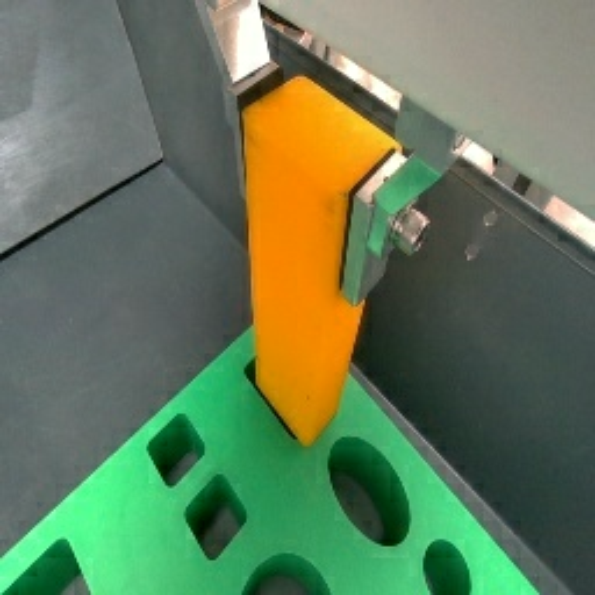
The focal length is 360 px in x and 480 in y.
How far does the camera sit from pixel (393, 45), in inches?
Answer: Its depth is about 3 inches.
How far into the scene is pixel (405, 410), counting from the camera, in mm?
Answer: The camera is 296 millimetres from pixel (405, 410).
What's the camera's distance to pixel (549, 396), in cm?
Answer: It's roughly 23 centimetres from the lens.
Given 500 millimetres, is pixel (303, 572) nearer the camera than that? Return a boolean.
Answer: true
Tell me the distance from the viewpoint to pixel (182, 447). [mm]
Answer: Roughly 253 millimetres.
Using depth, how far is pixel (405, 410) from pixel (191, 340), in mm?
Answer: It's about 185 millimetres.
